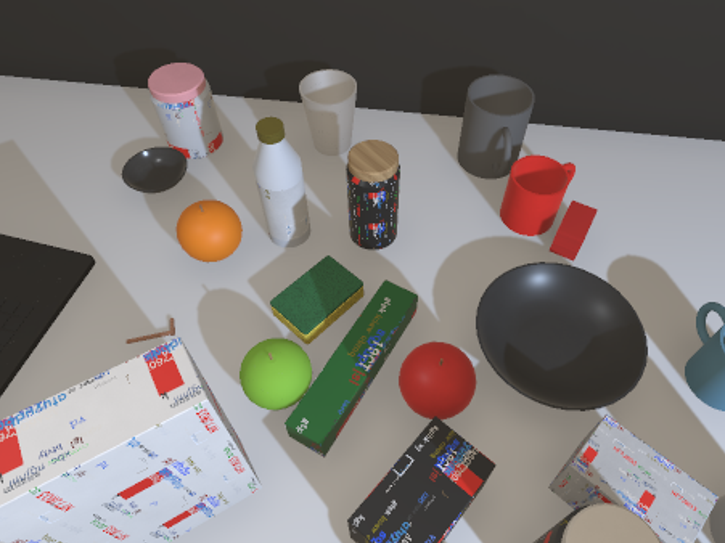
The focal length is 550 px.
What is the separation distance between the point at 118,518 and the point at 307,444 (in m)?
0.187

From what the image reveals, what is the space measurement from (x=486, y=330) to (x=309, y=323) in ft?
0.657

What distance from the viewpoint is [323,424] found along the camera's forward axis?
546 millimetres

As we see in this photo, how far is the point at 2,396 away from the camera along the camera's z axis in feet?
2.012

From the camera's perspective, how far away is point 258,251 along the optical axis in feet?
2.374

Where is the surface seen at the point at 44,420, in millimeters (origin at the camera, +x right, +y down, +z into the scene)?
(-205, 96, 365)

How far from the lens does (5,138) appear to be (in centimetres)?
85.8

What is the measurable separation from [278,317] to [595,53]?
22.13 inches

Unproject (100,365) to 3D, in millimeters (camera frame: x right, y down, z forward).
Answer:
(-294, 106, 632)

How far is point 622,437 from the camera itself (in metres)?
0.494

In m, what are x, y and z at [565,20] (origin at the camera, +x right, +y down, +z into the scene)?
(0.270, -0.335, 0.724)

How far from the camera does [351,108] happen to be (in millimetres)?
766

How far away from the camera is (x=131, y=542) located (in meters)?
0.474

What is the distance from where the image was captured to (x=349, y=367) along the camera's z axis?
1.910ft

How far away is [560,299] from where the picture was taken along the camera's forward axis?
0.659m

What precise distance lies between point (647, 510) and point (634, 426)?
0.439 feet
